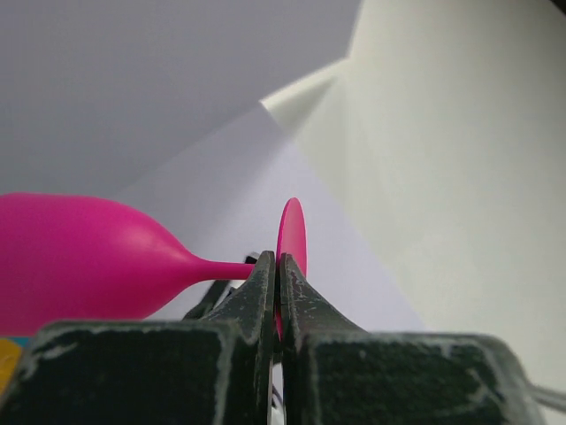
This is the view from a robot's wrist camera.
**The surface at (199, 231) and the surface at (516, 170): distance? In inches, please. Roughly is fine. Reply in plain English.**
Straight line: 40 inches.

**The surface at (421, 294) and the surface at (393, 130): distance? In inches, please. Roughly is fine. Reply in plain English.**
Straight line: 20 inches.

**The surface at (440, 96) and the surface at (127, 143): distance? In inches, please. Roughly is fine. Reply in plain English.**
Straight line: 39 inches.

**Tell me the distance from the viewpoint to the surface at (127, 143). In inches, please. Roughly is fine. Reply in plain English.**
It's about 34 inches away.

